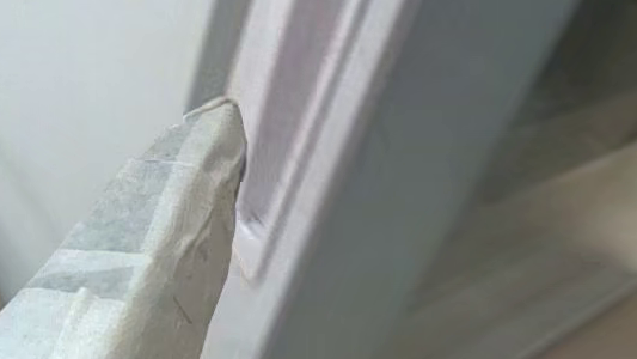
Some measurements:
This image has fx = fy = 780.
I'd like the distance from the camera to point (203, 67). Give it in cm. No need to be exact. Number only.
17
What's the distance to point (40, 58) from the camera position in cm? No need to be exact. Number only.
25
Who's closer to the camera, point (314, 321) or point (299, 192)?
point (299, 192)
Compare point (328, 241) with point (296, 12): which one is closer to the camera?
point (296, 12)
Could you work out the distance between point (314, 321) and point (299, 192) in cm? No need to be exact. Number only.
5
